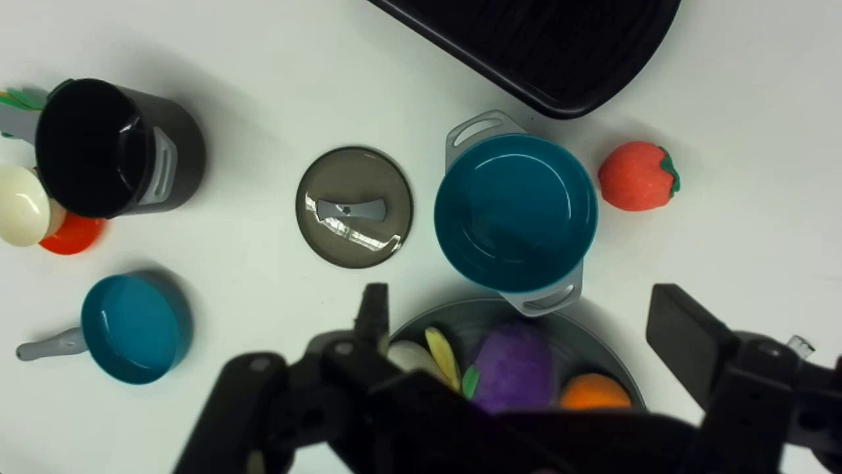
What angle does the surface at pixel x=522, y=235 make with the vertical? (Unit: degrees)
approx. 76 deg
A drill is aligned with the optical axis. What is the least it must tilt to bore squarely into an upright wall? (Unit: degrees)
approx. 75 deg
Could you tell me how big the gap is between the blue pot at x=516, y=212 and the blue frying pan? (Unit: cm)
approx. 28.0cm
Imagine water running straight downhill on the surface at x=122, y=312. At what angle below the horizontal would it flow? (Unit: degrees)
approx. 5 deg
